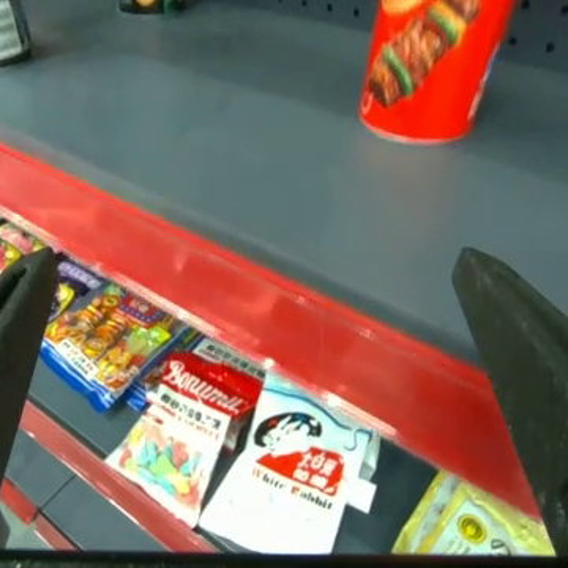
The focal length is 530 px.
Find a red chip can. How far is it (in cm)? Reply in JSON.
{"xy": [437, 37], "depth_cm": 25.7}
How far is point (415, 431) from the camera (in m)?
0.199
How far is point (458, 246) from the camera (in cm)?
23.0
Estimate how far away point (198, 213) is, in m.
0.245
